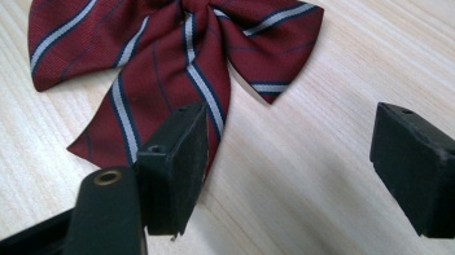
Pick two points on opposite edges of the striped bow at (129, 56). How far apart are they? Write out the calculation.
Physical size ≈ 13.8 cm
Edges: (30, 56), (307, 56)
Apparent size = 307 - 30 = 277 px
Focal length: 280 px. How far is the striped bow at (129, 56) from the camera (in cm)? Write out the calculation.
Distance = focal length · physical size / apparent size = 280 · 13.8 / 277 = 13.9 cm
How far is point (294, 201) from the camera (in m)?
0.120
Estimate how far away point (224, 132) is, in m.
0.133
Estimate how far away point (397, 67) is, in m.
0.145
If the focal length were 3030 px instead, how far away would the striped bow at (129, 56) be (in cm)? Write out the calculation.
Distance = focal length · physical size / apparent size = 3030 · 13.8 / 277 = 151.0 cm
